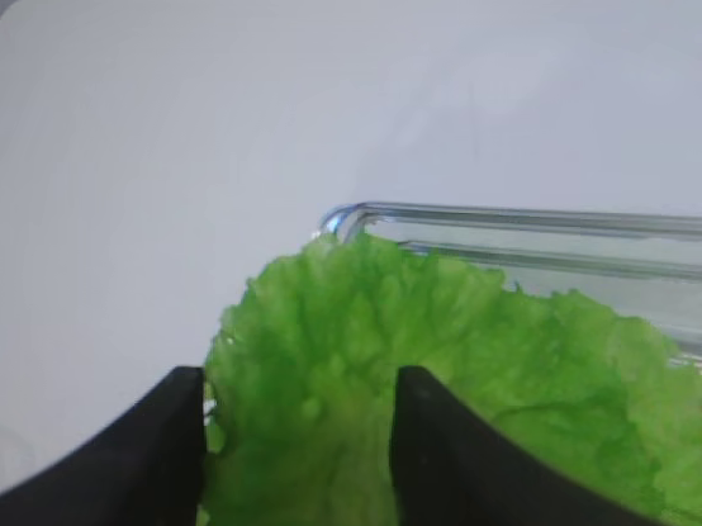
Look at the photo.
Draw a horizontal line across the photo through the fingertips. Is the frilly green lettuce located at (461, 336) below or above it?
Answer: above
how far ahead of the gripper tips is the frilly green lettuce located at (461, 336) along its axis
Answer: 3.8 centimeters
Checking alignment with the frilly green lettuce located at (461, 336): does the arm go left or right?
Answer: right
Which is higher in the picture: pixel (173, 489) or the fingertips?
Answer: the fingertips
